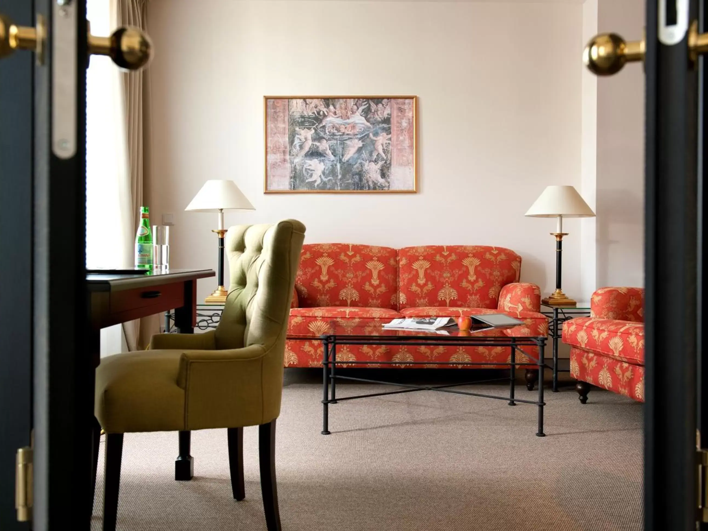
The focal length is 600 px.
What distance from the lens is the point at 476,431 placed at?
2791mm

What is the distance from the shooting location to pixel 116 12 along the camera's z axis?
3926mm

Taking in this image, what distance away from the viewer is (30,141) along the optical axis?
907 millimetres

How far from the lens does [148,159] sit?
14.9ft

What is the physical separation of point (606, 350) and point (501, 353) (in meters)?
0.82

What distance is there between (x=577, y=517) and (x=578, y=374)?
1630 millimetres

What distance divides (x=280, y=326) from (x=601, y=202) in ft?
11.2

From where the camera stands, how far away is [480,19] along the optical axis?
466 cm

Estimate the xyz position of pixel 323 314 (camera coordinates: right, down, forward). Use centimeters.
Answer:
(-20, 32, 387)

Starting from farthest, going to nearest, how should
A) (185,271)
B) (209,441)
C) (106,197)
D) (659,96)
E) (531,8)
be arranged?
1. (531,8)
2. (106,197)
3. (209,441)
4. (185,271)
5. (659,96)

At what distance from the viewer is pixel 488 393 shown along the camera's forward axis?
3.63m

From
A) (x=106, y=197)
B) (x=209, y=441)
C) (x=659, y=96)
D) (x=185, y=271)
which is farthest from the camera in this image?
(x=106, y=197)

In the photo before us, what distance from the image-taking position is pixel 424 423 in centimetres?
294

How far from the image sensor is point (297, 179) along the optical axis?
4.68 m

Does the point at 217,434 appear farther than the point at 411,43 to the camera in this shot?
No

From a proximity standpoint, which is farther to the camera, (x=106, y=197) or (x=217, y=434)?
(x=106, y=197)

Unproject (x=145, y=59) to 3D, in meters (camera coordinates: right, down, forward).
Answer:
(-0.24, -0.23, 0.69)

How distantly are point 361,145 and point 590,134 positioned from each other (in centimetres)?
173

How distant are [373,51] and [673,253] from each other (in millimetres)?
4360

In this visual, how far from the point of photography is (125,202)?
4.04 m

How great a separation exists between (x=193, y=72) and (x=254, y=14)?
650 millimetres

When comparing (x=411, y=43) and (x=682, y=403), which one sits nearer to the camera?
(x=682, y=403)

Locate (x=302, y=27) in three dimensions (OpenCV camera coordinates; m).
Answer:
(-0.40, -1.85, 4.66)
